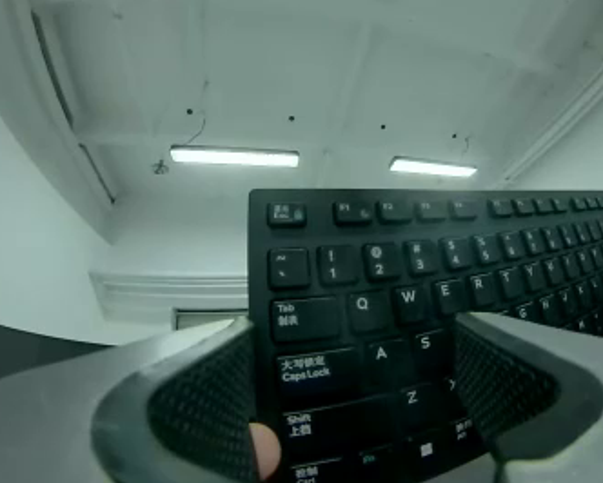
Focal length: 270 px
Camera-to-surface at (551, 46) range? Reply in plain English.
From the lens, the surface at (551, 46) is about 170 centimeters away.
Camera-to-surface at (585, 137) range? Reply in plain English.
From the lens, the surface at (585, 137) is about 198 centimeters away.
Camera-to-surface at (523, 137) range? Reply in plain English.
From the lens, the surface at (523, 137) is about 286 centimeters away.
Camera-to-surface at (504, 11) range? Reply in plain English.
From the lens, the surface at (504, 11) is about 153 centimeters away.
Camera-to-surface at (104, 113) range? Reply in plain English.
From the lens, the surface at (104, 113) is about 252 centimeters away.
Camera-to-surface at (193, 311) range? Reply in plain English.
From the lens, the surface at (193, 311) is about 355 centimeters away.
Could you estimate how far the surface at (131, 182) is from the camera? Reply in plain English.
Looking through the camera, the surface at (131, 182) is about 354 centimeters away.
